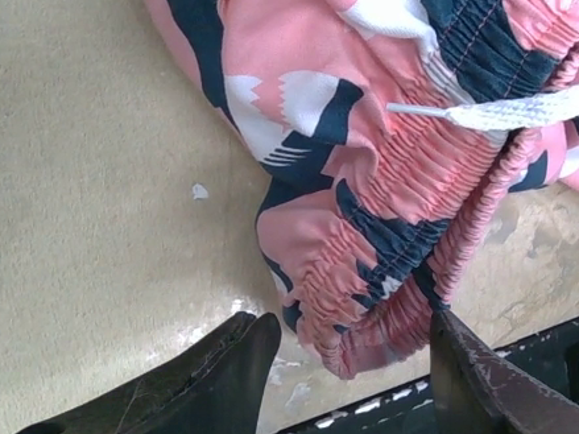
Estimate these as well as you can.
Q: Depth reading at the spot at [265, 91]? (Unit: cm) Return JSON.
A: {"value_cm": 14.4}
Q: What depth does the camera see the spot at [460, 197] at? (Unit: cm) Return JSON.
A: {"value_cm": 13.0}
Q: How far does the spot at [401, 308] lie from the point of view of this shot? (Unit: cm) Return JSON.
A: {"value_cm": 15.1}
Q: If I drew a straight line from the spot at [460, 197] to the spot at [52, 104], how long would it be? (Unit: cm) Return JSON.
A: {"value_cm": 12.6}
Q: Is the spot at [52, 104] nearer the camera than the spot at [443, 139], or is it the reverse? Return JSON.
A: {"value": "spot at [443, 139]"}
